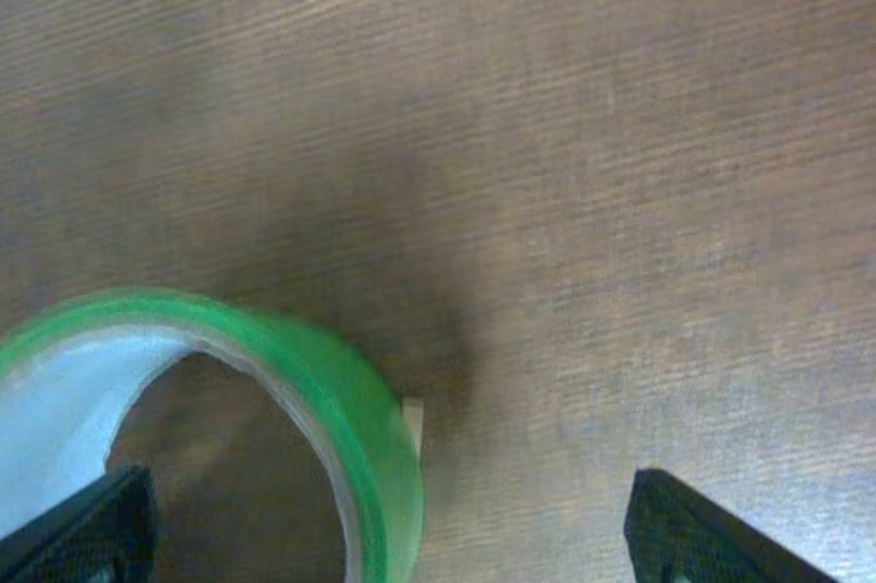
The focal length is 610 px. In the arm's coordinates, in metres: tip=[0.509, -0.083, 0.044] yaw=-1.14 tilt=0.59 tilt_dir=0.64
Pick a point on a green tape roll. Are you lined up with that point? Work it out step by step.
Green tape roll: pixel (15, 451)
Where the gripper would land: (397, 487)
Error right in the picture: about -0.076 m
Error up in the picture: about 0.003 m
Picture right, in the arm's axes = (cos(yaw), sin(yaw)) = (cos(-1.14), sin(-1.14)) = (0.418, -0.909)
Picture up, in the arm's axes = (-sin(yaw), cos(yaw)) = (0.909, 0.418)
Move = error right * picture right + error up * picture up = -0.076 * (0.418, -0.909) + 0.003 * (0.909, 0.418) = (-0.029, 0.070) m
Target = tip + move = (0.509, -0.083) + (-0.029, 0.070) = (0.480, -0.013) m
Distance to move = sqrt((-0.029)^2 + 0.070^2) = 0.076 m
Lined up (within 0.02 m)? 0.076 >= 0.02, so no
